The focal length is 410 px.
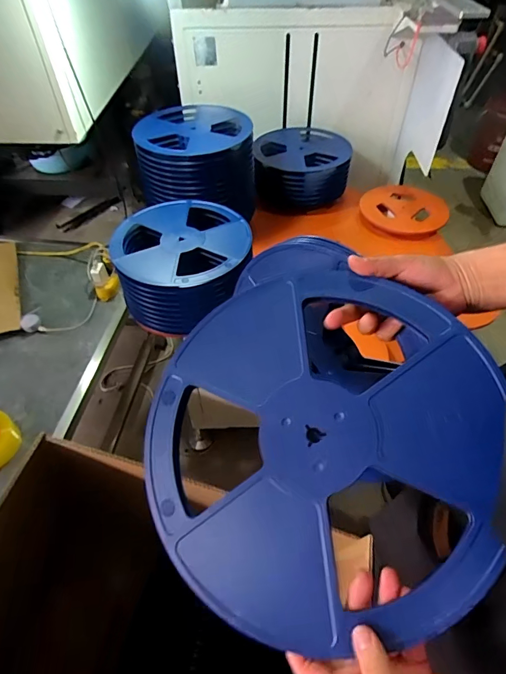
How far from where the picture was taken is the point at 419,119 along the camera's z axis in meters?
1.224

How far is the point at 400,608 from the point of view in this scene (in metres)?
0.308

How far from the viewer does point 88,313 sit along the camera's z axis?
1068mm

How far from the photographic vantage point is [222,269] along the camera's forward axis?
0.855 m

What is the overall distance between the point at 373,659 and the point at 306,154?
120.5 centimetres

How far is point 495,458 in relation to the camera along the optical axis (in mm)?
311

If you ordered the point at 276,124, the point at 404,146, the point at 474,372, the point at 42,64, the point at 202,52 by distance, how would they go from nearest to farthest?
the point at 474,372
the point at 42,64
the point at 202,52
the point at 404,146
the point at 276,124

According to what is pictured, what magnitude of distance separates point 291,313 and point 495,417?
19.8cm

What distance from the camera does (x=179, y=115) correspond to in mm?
1099

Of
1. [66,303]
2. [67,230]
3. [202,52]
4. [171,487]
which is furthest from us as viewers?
[67,230]

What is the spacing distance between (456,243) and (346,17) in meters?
1.133

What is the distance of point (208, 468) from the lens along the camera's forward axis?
127.1cm

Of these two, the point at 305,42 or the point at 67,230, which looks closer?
the point at 305,42

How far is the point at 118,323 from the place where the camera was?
1027 millimetres

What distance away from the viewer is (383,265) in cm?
40.0

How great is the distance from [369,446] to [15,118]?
105.5cm

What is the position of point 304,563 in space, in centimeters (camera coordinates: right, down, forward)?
(4.3, 18.7, 33.5)

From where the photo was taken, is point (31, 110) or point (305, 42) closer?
point (31, 110)

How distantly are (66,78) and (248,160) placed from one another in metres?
0.451

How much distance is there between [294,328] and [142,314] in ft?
1.883

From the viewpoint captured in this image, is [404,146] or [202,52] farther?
[404,146]

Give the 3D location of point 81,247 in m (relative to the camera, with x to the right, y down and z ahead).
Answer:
(-0.497, -0.261, 1.179)

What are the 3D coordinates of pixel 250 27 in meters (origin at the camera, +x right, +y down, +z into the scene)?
(-0.008, -0.877, 1.147)
